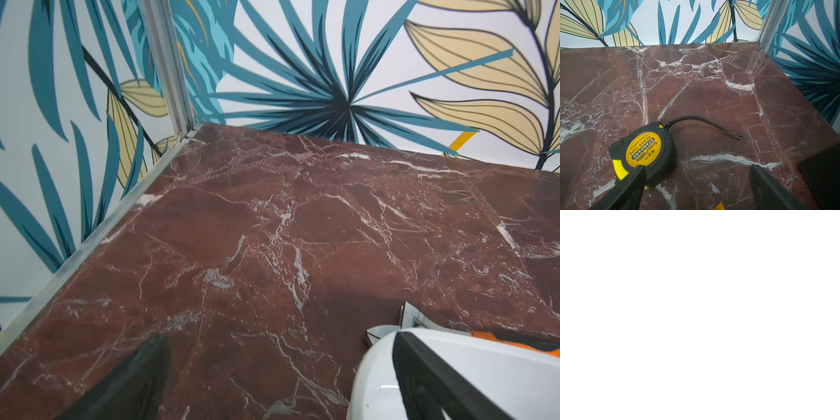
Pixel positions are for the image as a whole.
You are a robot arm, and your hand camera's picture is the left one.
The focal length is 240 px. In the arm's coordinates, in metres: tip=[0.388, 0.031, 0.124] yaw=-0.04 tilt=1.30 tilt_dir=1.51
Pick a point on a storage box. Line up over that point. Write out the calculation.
Storage box: at (509, 366)
Spot straight below the gripper: (269, 403)
Offset right in the picture ≈ 0.140 m
Offset up in the picture ≈ 0.007 m
Picture right, in the arm's axes = (cos(yaw), sin(yaw)) = (cos(-0.04), sin(-0.04)) = (0.999, -0.040)
Picture up, in the arm's axes = (-sin(yaw), cos(yaw)) = (0.040, 0.999)
Move = offset right × picture right + offset up × picture up = 0.140 × (0.999, -0.040) + 0.007 × (0.040, 0.999) = (0.140, 0.001) m
Goal = tip + move = (0.388, 0.031) + (0.140, 0.001) = (0.528, 0.032) m
Length of the move = √(0.140² + 0.001²) = 0.140 m
Already lined up (within 0.02 m)? 0.140 ≥ 0.02, so no
